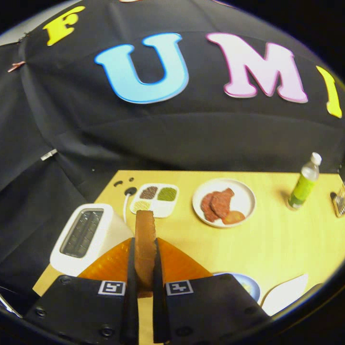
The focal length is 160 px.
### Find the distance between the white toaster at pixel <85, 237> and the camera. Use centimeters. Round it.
26 cm.

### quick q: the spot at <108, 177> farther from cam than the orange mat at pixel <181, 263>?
Yes.

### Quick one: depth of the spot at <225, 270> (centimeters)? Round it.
Close to 30 cm.

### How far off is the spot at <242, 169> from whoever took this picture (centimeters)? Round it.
Roughly 64 cm from the viewpoint.

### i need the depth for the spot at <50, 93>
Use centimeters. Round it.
Maybe 51 cm.

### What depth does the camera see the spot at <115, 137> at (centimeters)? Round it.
The depth is 66 cm.

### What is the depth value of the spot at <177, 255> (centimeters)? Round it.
Close to 10 cm.

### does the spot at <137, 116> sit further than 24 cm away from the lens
Yes.

